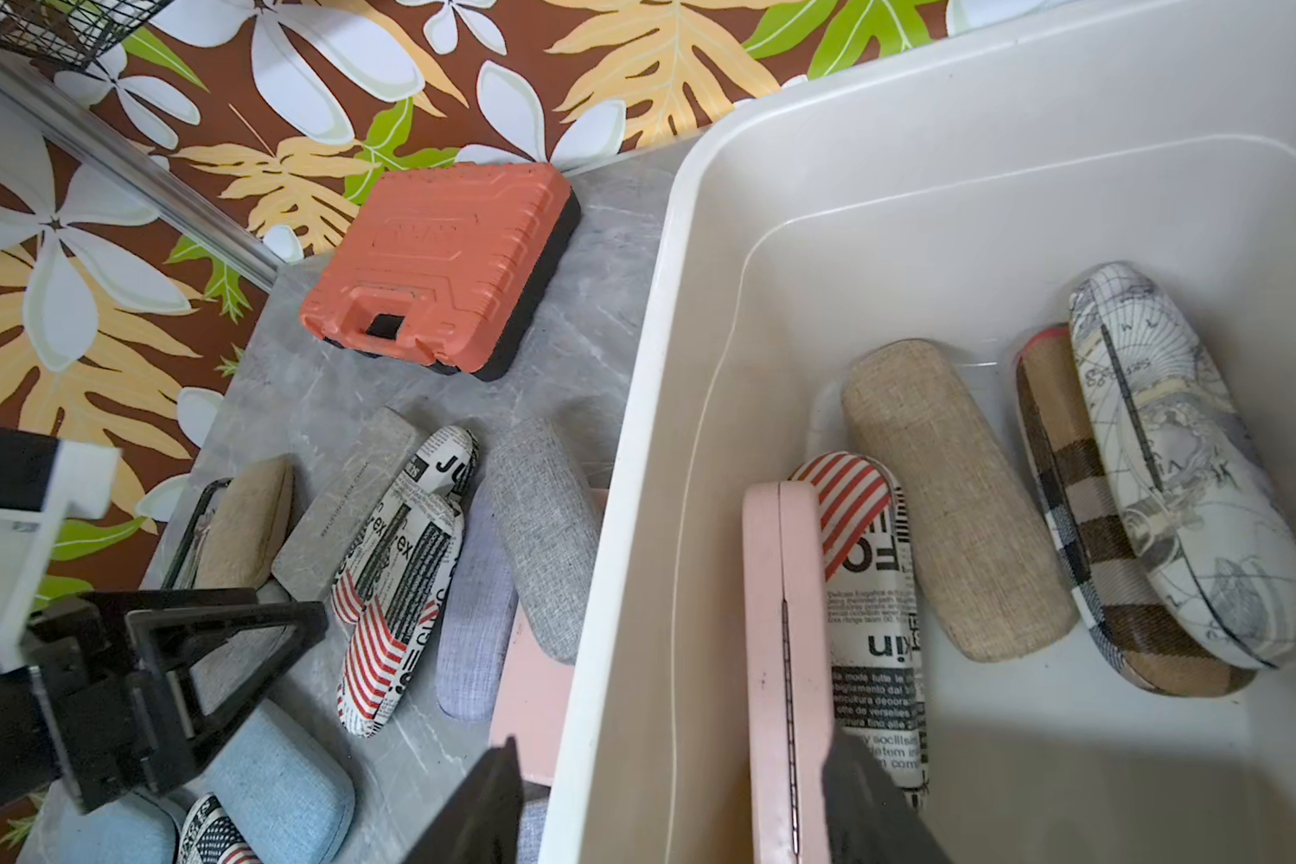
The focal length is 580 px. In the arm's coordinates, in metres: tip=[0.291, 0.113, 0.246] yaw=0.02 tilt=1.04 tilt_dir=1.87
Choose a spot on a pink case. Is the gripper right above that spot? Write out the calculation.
Pink case: at (787, 641)
Where the gripper would land: (816, 791)
Offset right in the picture ~ -0.003 m
Offset up in the picture ~ 0.044 m
Picture right, in the arm's axes = (cos(yaw), sin(yaw)) = (cos(0.02), sin(0.02)) = (1.000, 0.020)
Picture up, in the arm's axes = (-sin(yaw), cos(yaw)) = (-0.020, 1.000)
Move = offset right * picture right + offset up * picture up = -0.003 * (1.000, 0.020) + 0.044 * (-0.020, 1.000) = (-0.004, 0.044) m
Target = tip + move = (0.291, 0.113) + (-0.004, 0.044) = (0.287, 0.157) m
Distance to move = sqrt((-0.004)**2 + 0.044**2) = 0.044 m
Lined up (within 0.02 m)? 0.044 >= 0.02, so no
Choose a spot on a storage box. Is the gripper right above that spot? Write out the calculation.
Storage box: at (1230, 126)
Where the gripper would land: (816, 791)
Offset right in the picture ~ 0.173 m
Offset up in the picture ~ 0.190 m
Picture right, in the arm's axes = (cos(yaw), sin(yaw)) = (cos(0.02), sin(0.02)) = (1.000, 0.020)
Picture up, in the arm's axes = (-sin(yaw), cos(yaw)) = (-0.020, 1.000)
Move = offset right * picture right + offset up * picture up = 0.173 * (1.000, 0.020) + 0.190 * (-0.020, 1.000) = (0.169, 0.193) m
Target = tip + move = (0.291, 0.113) + (0.169, 0.193) = (0.460, 0.306) m
Distance to move = sqrt(0.169**2 + 0.193**2) = 0.257 m
Lined up (within 0.02 m)? 0.257 >= 0.02, so no
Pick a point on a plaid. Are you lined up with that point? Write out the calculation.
Plaid: at (1138, 634)
Where the gripper would land: (816, 791)
Offset right in the picture ~ 0.115 m
Offset up in the picture ~ 0.050 m
Picture right, in the arm's axes = (cos(yaw), sin(yaw)) = (cos(0.02), sin(0.02)) = (1.000, 0.020)
Picture up, in the arm's axes = (-sin(yaw), cos(yaw)) = (-0.020, 1.000)
Move = offset right * picture right + offset up * picture up = 0.115 * (1.000, 0.020) + 0.050 * (-0.020, 1.000) = (0.114, 0.052) m
Target = tip + move = (0.291, 0.113) + (0.114, 0.052) = (0.405, 0.165) m
Distance to move = sqrt(0.114**2 + 0.052**2) = 0.125 m
Lined up (within 0.02 m)? 0.125 >= 0.02, so no
